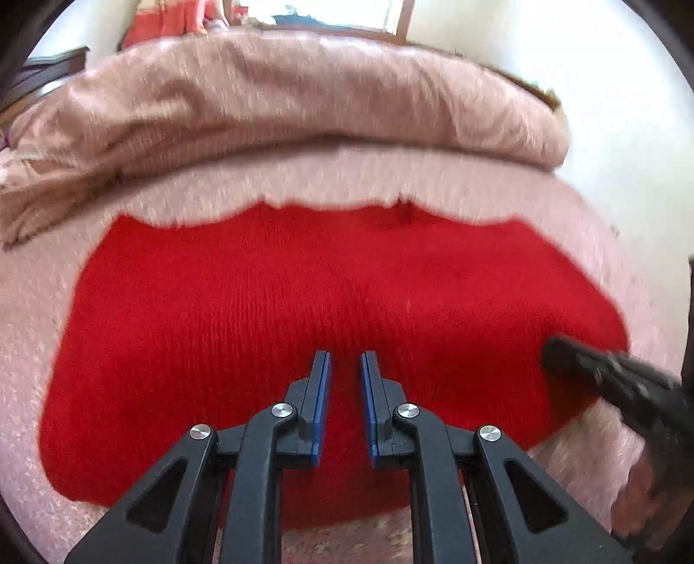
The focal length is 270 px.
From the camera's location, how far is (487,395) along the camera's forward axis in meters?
0.126

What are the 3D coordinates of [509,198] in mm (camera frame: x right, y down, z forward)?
(251, -144, 338)

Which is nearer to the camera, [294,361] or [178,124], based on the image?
[294,361]

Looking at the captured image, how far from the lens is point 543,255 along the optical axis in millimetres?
215

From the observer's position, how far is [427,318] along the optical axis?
0.141 metres

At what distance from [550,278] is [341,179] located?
24.0 centimetres

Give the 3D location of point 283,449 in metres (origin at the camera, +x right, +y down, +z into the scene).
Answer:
(-0.019, 0.047, 0.067)

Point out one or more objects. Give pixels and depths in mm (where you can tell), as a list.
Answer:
- bed [26,304]
- rolled pink quilt [282,104]: 250 mm
- red knitted garment [325,295]: 145 mm

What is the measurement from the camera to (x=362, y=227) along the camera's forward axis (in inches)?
9.06

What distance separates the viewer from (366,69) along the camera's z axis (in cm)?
25.3

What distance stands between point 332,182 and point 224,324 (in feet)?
0.695

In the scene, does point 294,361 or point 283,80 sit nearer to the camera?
point 294,361

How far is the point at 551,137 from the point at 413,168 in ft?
1.644

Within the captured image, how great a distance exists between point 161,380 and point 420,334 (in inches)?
5.31

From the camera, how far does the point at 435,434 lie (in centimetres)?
6.8

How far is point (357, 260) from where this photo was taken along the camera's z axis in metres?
0.182

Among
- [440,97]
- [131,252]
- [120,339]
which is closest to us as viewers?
[120,339]

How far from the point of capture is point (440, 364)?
131 mm
